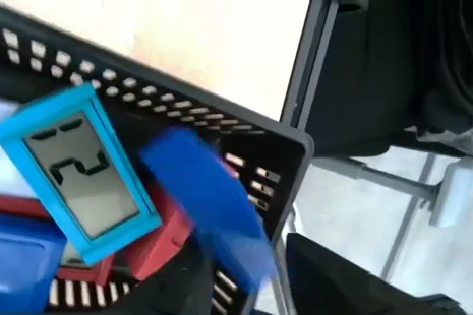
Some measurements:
How far is the grey display @ x=77, y=174 from where the picture was taken?
(A) 39 mm
(B) 112 mm
(C) 190 mm
(D) 66 mm
(B) 112 mm
What is the maximum extent of the grey display @ x=77, y=174?
(A) 19 mm
(B) 88 mm
(C) 41 mm
(D) 9 mm
(C) 41 mm
How much jaw opening does the grey display @ x=77, y=174 require?
(A) 20 mm
(B) 31 mm
(A) 20 mm
In this picture, how far from the camera is the red block @ x=160, y=239?
(A) 284 mm
(B) 131 mm
(C) 61 mm
(B) 131 mm
